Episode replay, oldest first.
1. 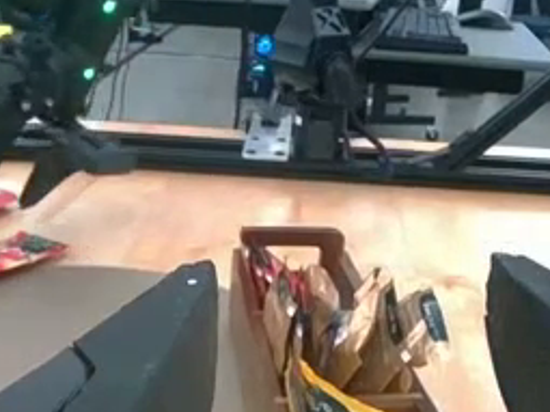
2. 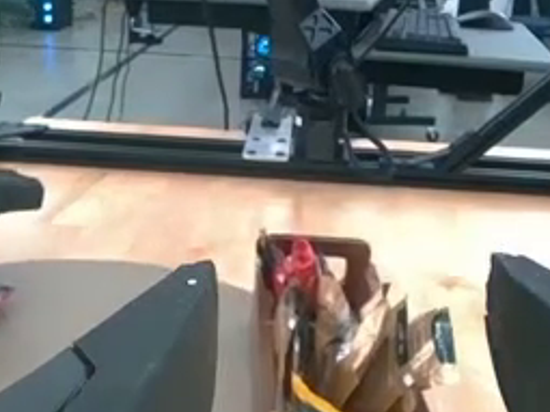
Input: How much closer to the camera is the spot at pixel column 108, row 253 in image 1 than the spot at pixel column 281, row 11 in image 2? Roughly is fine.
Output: 12 cm.
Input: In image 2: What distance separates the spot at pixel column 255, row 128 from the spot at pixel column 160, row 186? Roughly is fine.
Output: 17 cm.
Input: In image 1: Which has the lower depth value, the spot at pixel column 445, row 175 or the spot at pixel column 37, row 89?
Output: The spot at pixel column 37, row 89.
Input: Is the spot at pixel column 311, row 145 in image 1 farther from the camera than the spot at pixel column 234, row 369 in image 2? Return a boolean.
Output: True
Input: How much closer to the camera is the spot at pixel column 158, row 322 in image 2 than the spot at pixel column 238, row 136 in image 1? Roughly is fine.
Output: 76 cm.
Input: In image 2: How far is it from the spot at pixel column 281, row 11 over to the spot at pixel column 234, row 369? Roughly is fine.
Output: 39 cm.
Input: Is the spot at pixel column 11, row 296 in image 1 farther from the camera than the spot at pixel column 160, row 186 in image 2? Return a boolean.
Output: False
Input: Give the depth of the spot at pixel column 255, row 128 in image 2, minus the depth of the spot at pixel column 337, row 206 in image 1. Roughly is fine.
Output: 15 cm.
